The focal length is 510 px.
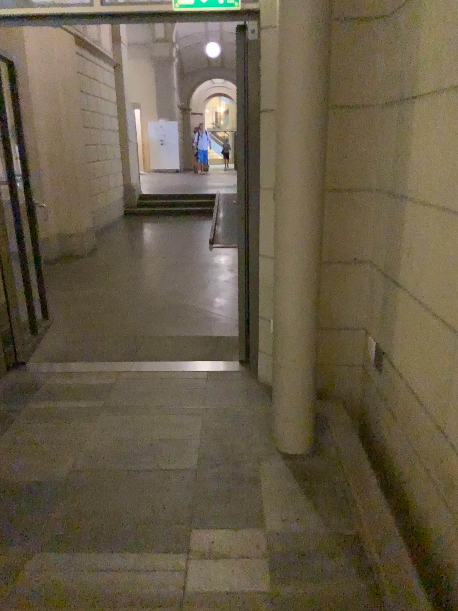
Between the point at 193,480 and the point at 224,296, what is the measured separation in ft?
9.05

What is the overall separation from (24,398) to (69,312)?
61.9 inches

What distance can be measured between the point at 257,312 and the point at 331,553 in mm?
1573

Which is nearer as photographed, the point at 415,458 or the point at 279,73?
the point at 415,458

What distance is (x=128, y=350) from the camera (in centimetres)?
378

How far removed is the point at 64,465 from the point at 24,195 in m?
2.12

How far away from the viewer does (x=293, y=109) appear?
204 centimetres

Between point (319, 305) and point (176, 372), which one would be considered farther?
point (176, 372)

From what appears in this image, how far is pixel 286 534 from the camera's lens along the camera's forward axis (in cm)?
200

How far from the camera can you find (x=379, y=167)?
2.52 metres

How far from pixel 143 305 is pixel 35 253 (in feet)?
4.13

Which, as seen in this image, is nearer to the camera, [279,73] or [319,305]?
[279,73]

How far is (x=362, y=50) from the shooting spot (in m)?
2.49

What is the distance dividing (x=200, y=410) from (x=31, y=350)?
1460 millimetres

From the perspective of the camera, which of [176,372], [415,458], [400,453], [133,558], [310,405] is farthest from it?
[176,372]

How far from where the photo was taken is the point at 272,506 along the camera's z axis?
2158 millimetres

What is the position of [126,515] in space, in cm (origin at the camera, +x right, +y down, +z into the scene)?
(-42, 90, 211)

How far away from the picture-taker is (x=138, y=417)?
286 cm

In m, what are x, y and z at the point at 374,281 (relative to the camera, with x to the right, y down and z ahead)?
(0.77, -0.09, 2.66)

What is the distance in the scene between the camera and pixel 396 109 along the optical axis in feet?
7.69

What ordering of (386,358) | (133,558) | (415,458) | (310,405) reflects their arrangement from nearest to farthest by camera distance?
1. (133,558)
2. (415,458)
3. (386,358)
4. (310,405)

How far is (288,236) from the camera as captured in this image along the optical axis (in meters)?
2.22

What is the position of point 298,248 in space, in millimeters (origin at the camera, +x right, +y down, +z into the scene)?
(307, -221, 2211)
